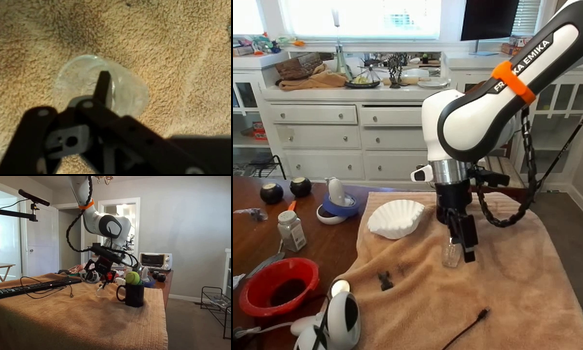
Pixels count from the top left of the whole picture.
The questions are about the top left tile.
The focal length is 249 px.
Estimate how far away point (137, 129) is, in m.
0.09
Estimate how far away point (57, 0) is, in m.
0.17
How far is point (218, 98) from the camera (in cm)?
25.9
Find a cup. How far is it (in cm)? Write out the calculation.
Position in the image: (133, 95)
Edge pixels: (56, 79), (148, 90)
Apparent span = √((148 − 56)² + (90 − 79)²) = 93 px
True span ≈ 8.0 cm
Depth = focal length × true span / apparent span = 249 × 8.0 / 93 = 21.4 cm
